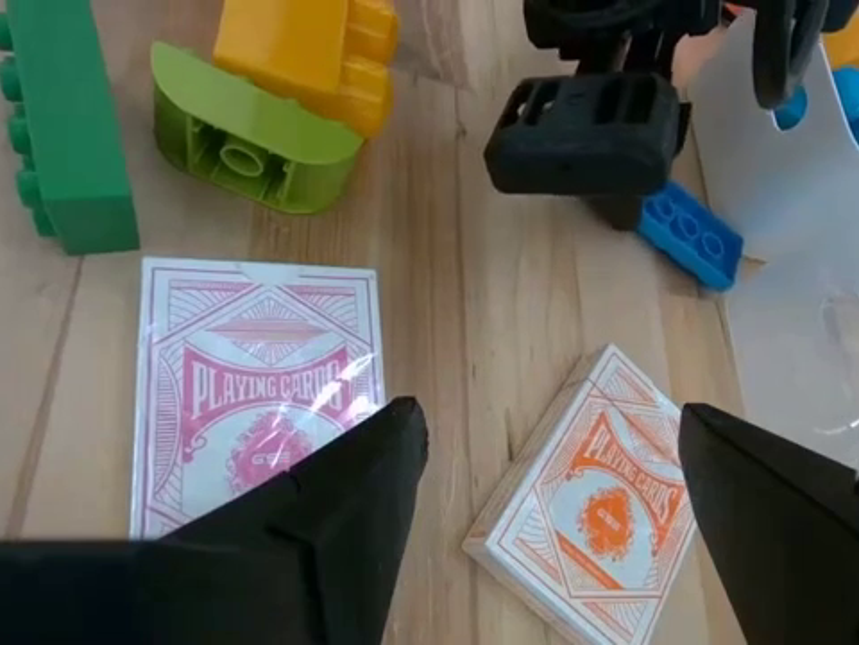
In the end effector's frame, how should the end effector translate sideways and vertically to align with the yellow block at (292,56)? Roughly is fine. To center the yellow block at (292,56) on the tool axis, the gripper moves 0.08 metres left and 0.07 metres up.
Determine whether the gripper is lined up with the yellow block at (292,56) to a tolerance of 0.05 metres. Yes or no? no
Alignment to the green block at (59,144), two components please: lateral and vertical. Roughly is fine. Needs 0.12 metres left and 0.05 metres up to point at the green block at (59,144).
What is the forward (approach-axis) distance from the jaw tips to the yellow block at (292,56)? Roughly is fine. Looks like 0.11 metres.
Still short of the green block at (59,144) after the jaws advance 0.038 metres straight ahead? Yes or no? yes
